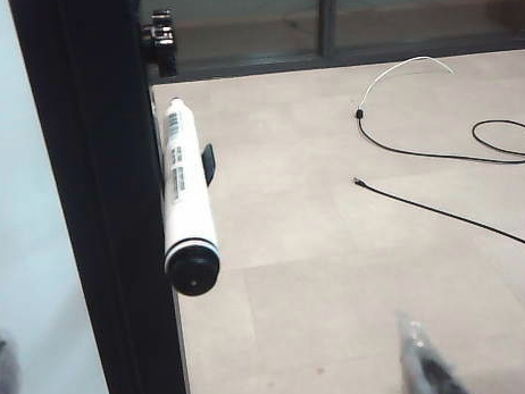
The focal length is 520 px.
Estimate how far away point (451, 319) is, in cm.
115.2
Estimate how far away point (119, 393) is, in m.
0.246
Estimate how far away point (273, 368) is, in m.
1.061
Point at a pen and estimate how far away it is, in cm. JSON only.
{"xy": [183, 187], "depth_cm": 17.3}
